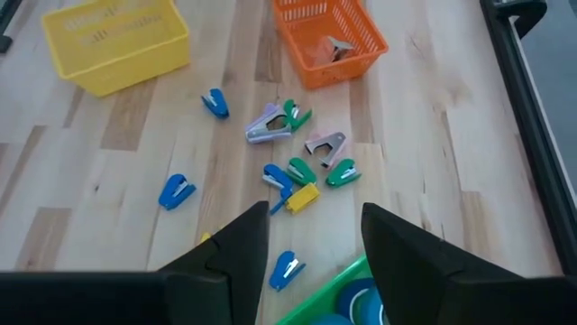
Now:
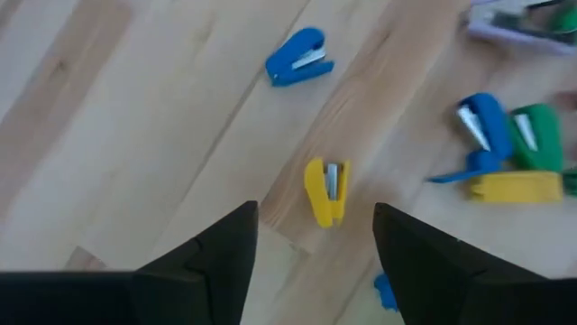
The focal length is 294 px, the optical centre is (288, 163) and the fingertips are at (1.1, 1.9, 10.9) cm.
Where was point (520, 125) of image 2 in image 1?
[292, 170]
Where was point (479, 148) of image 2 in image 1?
[280, 188]
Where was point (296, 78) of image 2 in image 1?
[178, 200]
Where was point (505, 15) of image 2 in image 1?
[260, 131]
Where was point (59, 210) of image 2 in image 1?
out of view
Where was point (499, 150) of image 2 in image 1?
[287, 185]
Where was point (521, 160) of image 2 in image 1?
[301, 184]
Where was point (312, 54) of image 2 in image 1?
[181, 186]
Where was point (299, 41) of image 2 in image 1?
[171, 182]
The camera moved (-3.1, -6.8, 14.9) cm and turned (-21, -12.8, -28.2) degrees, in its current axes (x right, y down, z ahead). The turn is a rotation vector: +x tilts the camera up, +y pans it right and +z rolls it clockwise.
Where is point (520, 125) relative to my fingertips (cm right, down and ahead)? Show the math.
In image 1: (292, 170)
Lens distortion: small
Without the rotation = (292, 170) rotated by (21, 12.8, 28.2) degrees = (383, 79)
Shift in x = 383 − 520 = -137 px
Pixels from centre = 383 − 288 = 95 px
Depth = (focal length × move right − pixels from centre × move ahead) ÷ shift = (294 × (-3.1) − 95 × 14.9) ÷ (-137) = (-911.4 − 1415.5) ÷ (-137) = -2326.9 ÷ (-137) = 17.0 cm
Right of the camera ≈ 13.6 cm
Down from the camera ≈ -2.2 cm
From the fingertips = (right, down, depth) − fingertips = (13.6, -2.2, 17.0) − (1.1, 1.9, 10.9) = (12.5, -4.1, 6.1) cm
Would closing now pinch that exact spot? no
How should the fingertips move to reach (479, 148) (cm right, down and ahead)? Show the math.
In image 1: (280, 188)
Lens distortion: small
Without the rotation = (280, 188) rotated by (21, 12.8, 28.2) degrees = (361, 91)
Shift in x = 361 − 479 = -118 px
Pixels from centre = 361 − 288 = 73 px
Depth = (focal length × move right − pixels from centre × move ahead) ÷ shift = (294 × (-3.1) − 73 × 14.9) ÷ (-118) = (-911.4 − 1087.7) ÷ (-118) = -1999.1 ÷ (-118) = 16.9 cm
Right of the camera = (x − centre x) × depth ÷ focal length = (479 − 288) × 16.9 ÷ 294 = 11.0 cm
Down from the camera = (y − centre y) × depth ÷ focal length = (148 − 163) × 16.9 ÷ 294 = -0.9 cm
From the fingertips = (right, down, depth) − fingertips = (11.0, -0.9, 16.9) − (1.1, 1.9, 10.9) = (9.9, -2.8, 6.0) cm
Would closing now pinch that exact spot? no
